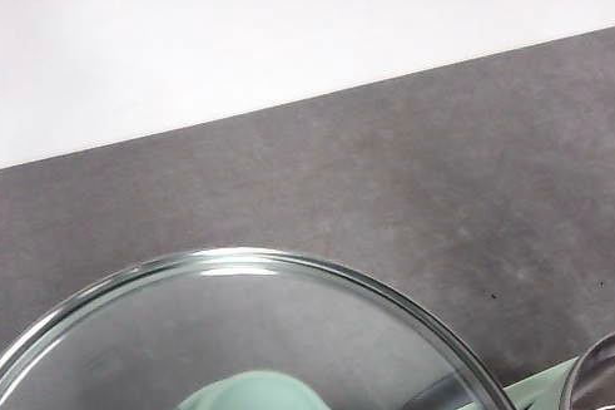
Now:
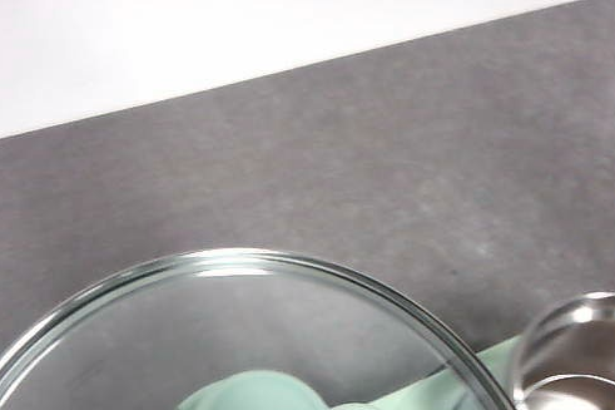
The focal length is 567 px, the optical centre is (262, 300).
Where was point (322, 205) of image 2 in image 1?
[361, 227]
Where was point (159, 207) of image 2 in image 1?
[201, 227]
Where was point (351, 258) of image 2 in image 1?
[390, 281]
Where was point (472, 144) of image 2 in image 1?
[509, 169]
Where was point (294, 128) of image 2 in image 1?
[333, 151]
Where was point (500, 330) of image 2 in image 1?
[542, 356]
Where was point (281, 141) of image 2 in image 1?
[319, 163]
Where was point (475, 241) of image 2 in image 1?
[514, 265]
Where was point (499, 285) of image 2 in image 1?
[538, 310]
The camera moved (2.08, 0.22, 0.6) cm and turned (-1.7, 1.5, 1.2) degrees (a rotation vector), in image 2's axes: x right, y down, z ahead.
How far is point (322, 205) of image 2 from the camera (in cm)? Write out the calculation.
In image 1: (361, 227)
Lens distortion: small
Without the rotation = (361, 227) rotated by (1.7, -1.5, -1.2) degrees = (344, 208)
Parallax in x = 344 − 322 = 22 px
Pixels from centre = 344 − 262 = 82 px
Depth = (focal length × move right − pixels from centre × move ahead) ÷ parallax = (567 × 2.08 − 82 × 0.6) ÷ 22 = (1179.36 − 49.2) ÷ 22 = 1130.16 ÷ 22 = 51.4 cm
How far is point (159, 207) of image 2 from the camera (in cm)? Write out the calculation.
In image 1: (201, 227)
Lens distortion: small
Without the rotation = (201, 227) rotated by (1.7, -1.5, -1.2) degrees = (184, 211)
Parallax in x = 184 − 159 = 25 px
Pixels from centre = 184 − 262 = -78 px
Depth = (focal length × move right − pixels from centre × move ahead) ÷ parallax = (567 × 2.08 − (-78) × 0.6) ÷ 25 = (1179.36 − (-46.8)) ÷ 25 = 1226.16 ÷ 25 = 49.0 cm
